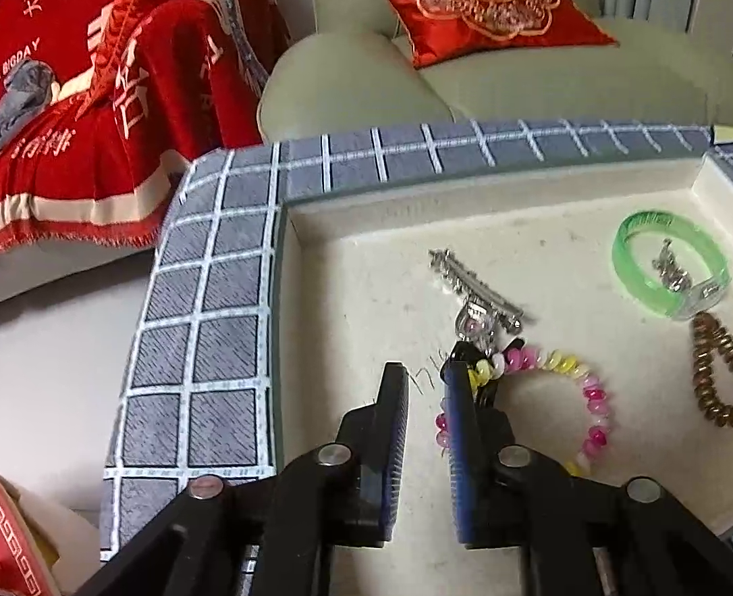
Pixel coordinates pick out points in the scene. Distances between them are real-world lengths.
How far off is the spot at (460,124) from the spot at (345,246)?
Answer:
About 15.5 cm.
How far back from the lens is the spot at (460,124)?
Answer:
About 30.7 cm.
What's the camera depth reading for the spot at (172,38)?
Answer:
About 52.5 cm.
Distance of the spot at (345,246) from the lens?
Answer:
About 23.8 cm.
